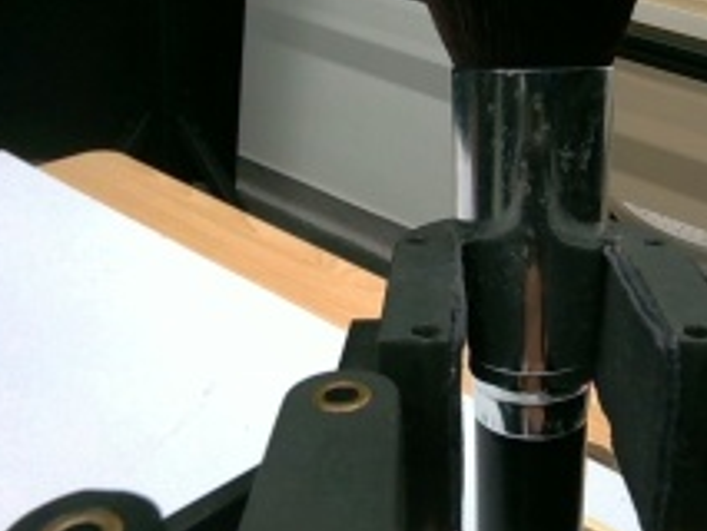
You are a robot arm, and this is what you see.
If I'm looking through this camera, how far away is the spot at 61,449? Its depth is about 38 centimetres.
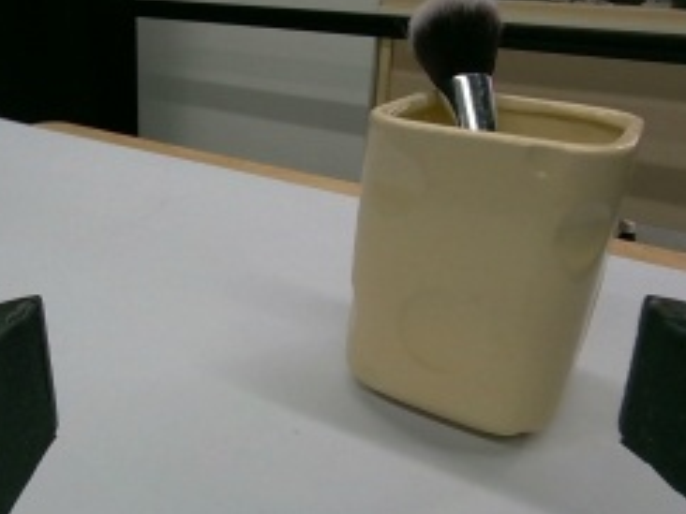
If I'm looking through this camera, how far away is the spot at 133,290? Its depth is about 31 centimetres.
